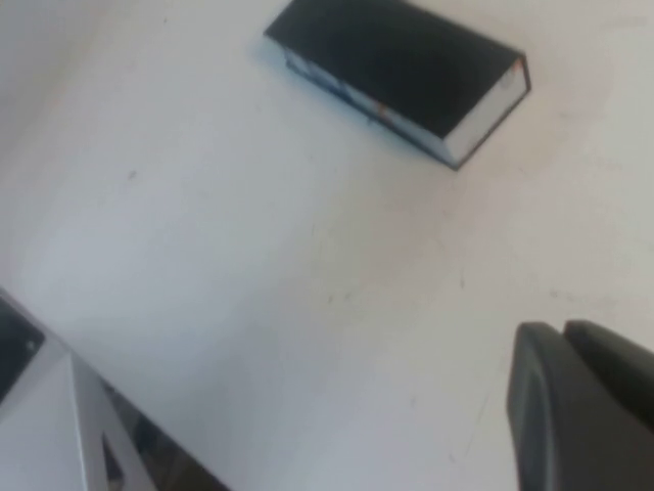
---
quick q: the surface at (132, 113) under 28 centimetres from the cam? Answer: nope
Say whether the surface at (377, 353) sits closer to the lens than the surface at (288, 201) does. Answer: yep
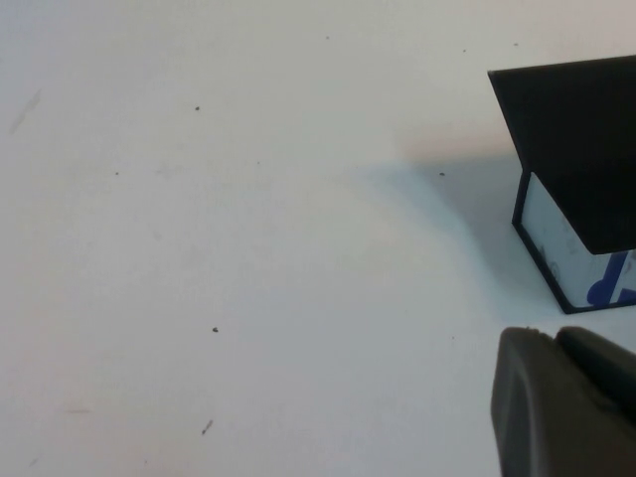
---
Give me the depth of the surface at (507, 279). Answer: 33.6 centimetres
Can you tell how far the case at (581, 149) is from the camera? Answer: 31.3 centimetres
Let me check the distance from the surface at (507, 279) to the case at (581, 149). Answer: 7.9 centimetres
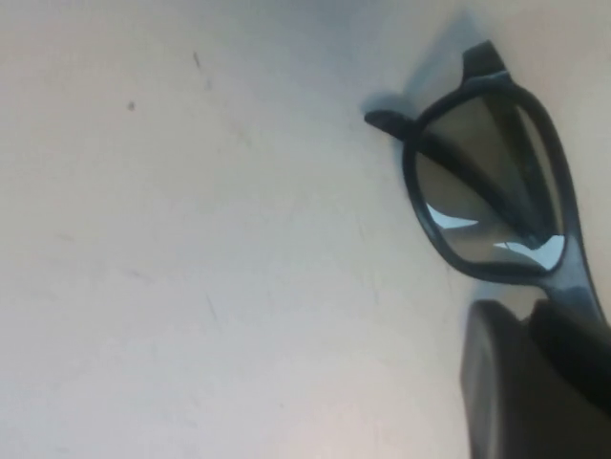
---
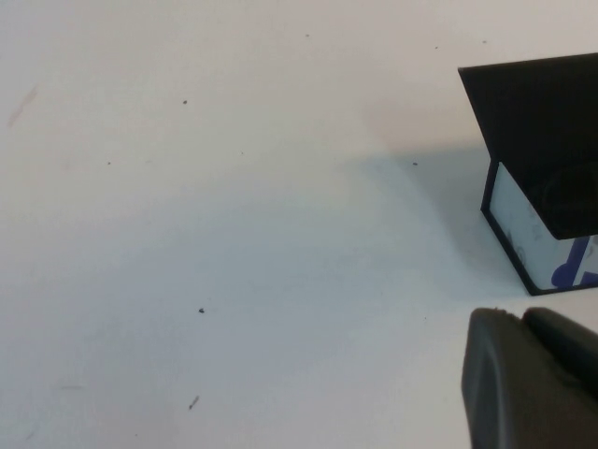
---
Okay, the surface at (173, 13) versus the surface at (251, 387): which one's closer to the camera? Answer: the surface at (251, 387)
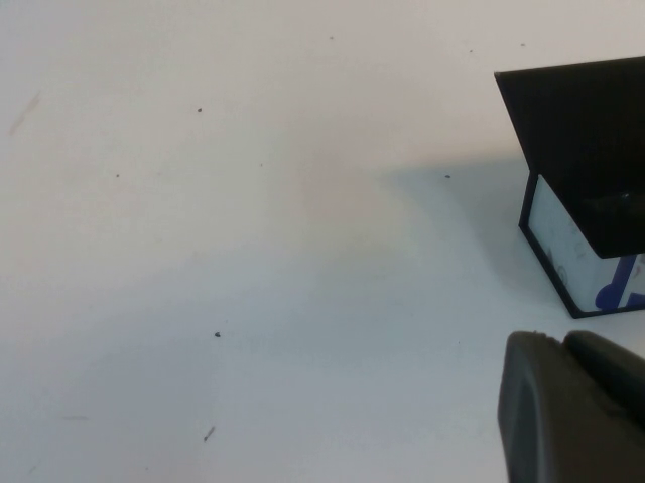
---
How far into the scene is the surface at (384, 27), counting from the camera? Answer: 58.0 centimetres
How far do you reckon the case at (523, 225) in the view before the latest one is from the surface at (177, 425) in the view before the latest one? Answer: 20.8 centimetres
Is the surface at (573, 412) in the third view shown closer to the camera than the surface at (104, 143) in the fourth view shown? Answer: yep
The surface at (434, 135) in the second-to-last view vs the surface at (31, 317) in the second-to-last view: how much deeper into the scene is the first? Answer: 9.5 centimetres
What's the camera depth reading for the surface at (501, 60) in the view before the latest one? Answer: 50.2 centimetres
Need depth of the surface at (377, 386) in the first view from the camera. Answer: 34.8 centimetres
